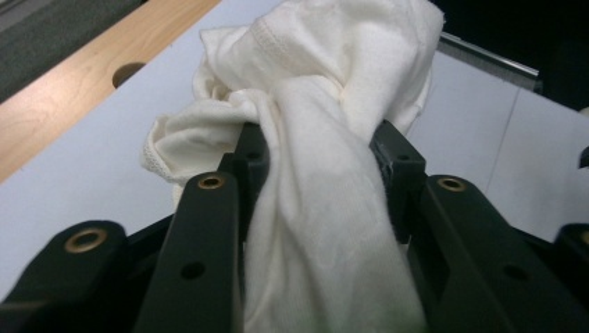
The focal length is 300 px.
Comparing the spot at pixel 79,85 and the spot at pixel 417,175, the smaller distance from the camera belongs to the spot at pixel 417,175.
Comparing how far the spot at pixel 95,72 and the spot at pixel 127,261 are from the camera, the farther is the spot at pixel 95,72.
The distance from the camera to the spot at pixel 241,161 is eight centimetres.
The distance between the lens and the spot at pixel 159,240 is seven centimetres.
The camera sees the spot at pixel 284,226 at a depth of eight centimetres.
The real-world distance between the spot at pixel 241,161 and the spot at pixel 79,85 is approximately thirty-eight centimetres.
